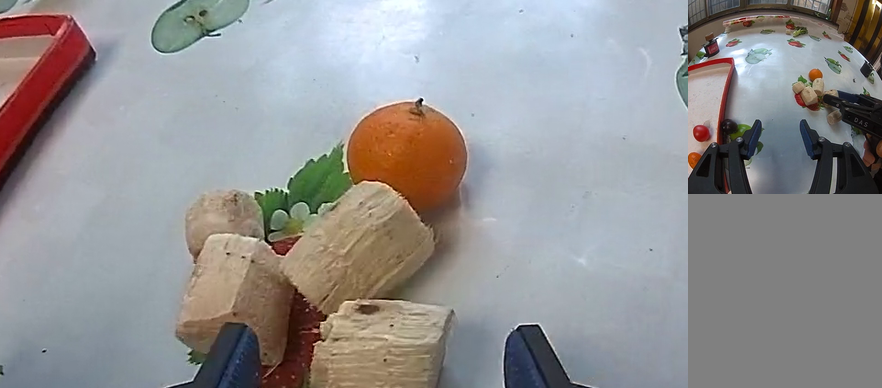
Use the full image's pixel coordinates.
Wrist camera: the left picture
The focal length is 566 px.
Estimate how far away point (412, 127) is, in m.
0.16
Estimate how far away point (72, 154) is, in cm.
23.7
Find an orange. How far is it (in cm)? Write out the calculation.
Pixel: (406, 155)
Endpoints: (355, 125), (463, 178)
Size in pixels = √((463 − 355)² + (178 − 125)²) = 120 px
Physical size ≈ 3.5 cm
Distance from the camera = focal length × physical size ÷ size in pixels = 566 × 3.5 ÷ 120 = 16.5 cm
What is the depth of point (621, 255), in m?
0.15
